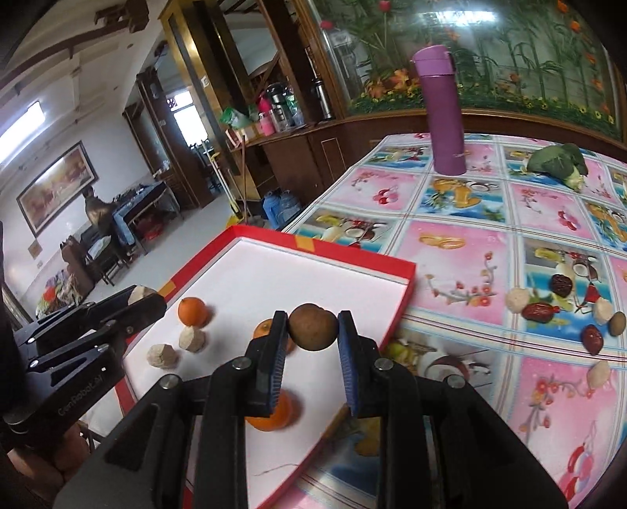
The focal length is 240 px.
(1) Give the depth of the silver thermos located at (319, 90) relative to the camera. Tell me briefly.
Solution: Looks like 128.8 centimeters.
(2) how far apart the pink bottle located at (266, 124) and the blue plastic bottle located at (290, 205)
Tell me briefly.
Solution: Roughly 66.6 centimeters in a straight line.
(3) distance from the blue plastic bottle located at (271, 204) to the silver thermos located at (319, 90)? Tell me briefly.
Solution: That's roughly 88.7 centimeters.
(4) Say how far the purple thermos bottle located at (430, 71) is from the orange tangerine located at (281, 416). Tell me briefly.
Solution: The distance is about 44.4 centimeters.
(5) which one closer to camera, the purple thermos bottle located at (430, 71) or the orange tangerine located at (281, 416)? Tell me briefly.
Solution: Closer: the orange tangerine
